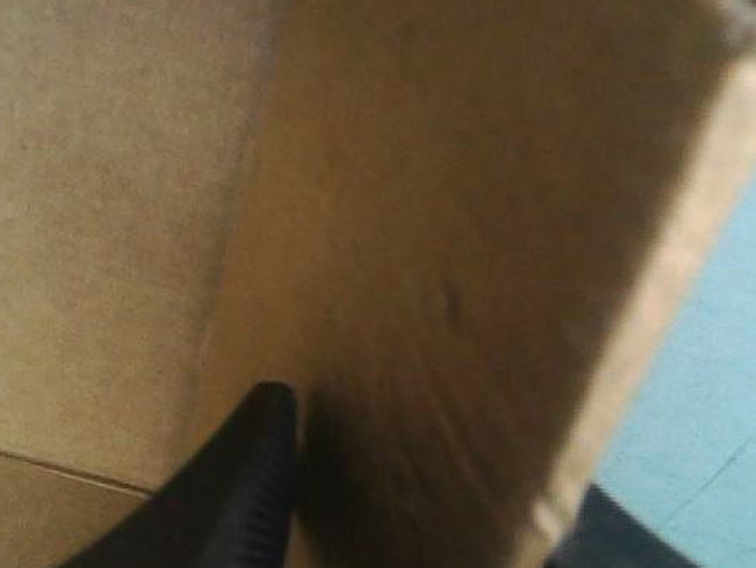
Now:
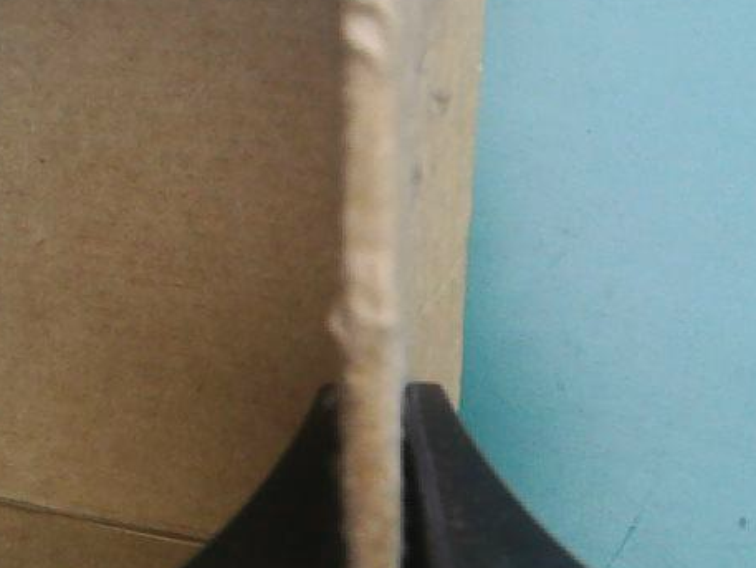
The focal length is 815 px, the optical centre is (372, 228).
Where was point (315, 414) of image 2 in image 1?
on the gripper
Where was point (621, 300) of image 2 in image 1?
out of view
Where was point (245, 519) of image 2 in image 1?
on the gripper
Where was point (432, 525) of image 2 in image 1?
on the gripper
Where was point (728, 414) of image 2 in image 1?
out of view
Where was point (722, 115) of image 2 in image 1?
out of view
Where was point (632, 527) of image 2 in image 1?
[732, 458]
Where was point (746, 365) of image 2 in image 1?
out of view
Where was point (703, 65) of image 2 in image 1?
out of view
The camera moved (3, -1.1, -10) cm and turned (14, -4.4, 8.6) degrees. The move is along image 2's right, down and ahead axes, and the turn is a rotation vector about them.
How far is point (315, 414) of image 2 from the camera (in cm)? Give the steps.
Same point in image 1: it moves with the camera, so can't triangulate
Depth: about 10.6 cm
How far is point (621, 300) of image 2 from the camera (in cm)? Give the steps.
Same point in image 1: out of view, so can't triangulate
Depth: about 29.7 cm
